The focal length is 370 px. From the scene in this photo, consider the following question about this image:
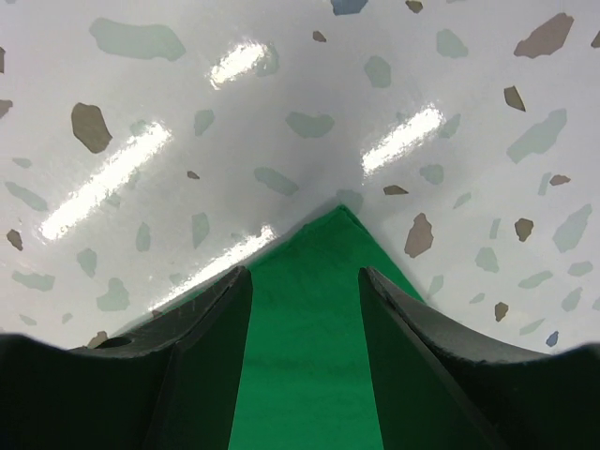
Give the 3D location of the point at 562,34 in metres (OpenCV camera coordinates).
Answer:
(0.093, -0.072, 0.133)

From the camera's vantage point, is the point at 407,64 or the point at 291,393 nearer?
the point at 407,64

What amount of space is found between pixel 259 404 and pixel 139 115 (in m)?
0.170

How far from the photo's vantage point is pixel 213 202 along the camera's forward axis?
159 mm

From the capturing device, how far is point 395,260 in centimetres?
17.6

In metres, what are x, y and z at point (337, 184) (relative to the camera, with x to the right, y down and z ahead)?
(0.013, -0.020, 0.157)

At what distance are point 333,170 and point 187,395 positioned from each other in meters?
0.106

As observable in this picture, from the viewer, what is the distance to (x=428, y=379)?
0.067 m

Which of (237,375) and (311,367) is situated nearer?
(237,375)

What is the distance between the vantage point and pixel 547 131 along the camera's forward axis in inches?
5.88

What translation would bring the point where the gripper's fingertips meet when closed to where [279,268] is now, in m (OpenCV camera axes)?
(-0.012, 0.000, 0.026)

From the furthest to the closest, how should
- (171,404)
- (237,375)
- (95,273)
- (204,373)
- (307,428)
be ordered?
(307,428), (95,273), (237,375), (204,373), (171,404)

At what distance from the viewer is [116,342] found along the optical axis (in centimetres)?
7.4

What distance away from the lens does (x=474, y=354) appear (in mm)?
63

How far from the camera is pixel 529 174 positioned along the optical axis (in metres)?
0.158

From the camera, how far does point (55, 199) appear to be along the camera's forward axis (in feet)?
0.510

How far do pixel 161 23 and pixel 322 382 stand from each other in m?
0.188

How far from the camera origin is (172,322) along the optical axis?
8.9 cm

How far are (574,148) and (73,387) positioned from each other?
18.6 cm

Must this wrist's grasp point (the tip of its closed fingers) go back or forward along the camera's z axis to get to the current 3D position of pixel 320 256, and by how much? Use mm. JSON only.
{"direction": "forward", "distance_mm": 23}

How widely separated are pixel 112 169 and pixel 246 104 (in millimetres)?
62

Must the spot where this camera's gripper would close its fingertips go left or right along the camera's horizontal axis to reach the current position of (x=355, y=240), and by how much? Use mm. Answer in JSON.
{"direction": "right", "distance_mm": 23}

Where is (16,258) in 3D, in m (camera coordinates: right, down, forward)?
(-0.134, 0.013, 0.168)

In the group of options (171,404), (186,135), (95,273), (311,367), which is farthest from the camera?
(311,367)

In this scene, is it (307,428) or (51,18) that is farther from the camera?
(307,428)

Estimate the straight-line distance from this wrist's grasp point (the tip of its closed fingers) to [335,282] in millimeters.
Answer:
35

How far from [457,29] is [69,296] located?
205mm
